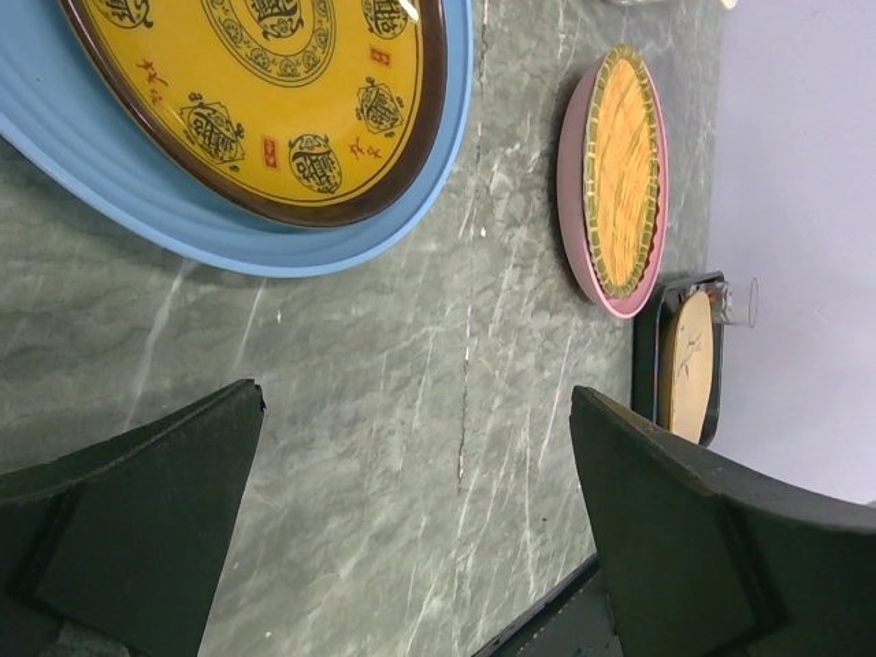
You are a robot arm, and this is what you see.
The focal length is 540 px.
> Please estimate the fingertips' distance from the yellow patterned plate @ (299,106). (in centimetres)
Something like 11.3 cm.
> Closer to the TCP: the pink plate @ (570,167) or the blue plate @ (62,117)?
The blue plate sits closer.
